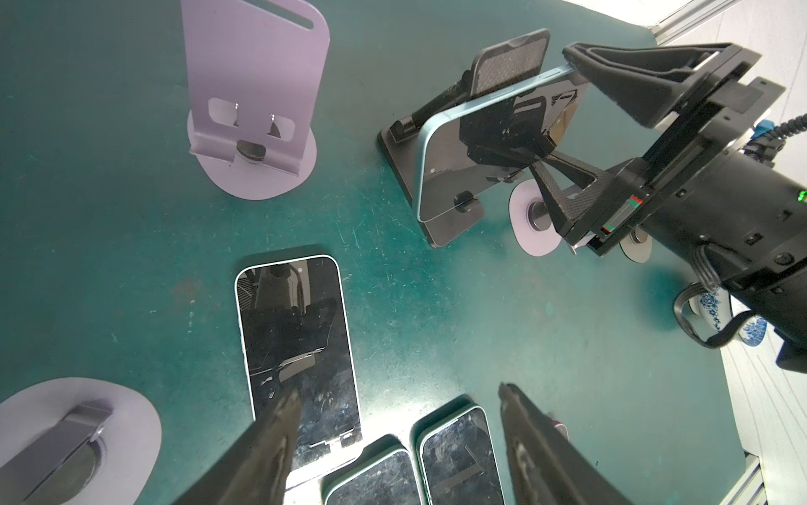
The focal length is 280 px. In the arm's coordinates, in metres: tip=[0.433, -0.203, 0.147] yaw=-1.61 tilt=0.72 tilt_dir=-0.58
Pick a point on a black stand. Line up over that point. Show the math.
Black stand: pixel (446, 234)
Going straight down, the gripper lands at: (323, 339)
Offset right in the image ~ 0.112 m
Offset up in the image ~ 0.081 m
Image right, in the arm's axes = (cos(yaw), sin(yaw)) = (cos(-1.61), sin(-1.61)) = (-0.039, -0.999)
Image up, in the arm's axes = (-sin(yaw), cos(yaw)) = (0.999, -0.039)
Move = offset right * image right + offset up * image up = 0.112 * (-0.039, -0.999) + 0.081 * (0.999, -0.039) = (0.077, -0.115) m
Target = tip + move = (0.433, -0.203) + (0.077, -0.115) = (0.510, -0.318) m
Length of the move = sqrt(0.077**2 + (-0.115)**2) = 0.138 m
Lined up to begin with (within 0.02 m)? 0.138 >= 0.02, so no
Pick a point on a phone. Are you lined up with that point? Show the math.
Phone: pixel (454, 167)
Going straight down, the gripper lands at: (323, 339)
Offset right in the image ~ 0.059 m
Offset up in the image ~ 0.102 m
Image right, in the arm's axes = (cos(yaw), sin(yaw)) = (cos(-1.61), sin(-1.61)) = (-0.039, -0.999)
Image up, in the arm's axes = (-sin(yaw), cos(yaw)) = (0.999, -0.039)
Move = offset right * image right + offset up * image up = 0.059 * (-0.039, -0.999) + 0.102 * (0.999, -0.039) = (0.100, -0.063) m
Target = tip + move = (0.433, -0.203) + (0.100, -0.063) = (0.533, -0.266) m
Length of the move = sqrt(0.100**2 + (-0.063)**2) = 0.118 m
Lined up (within 0.02 m)? 0.118 >= 0.02, so no
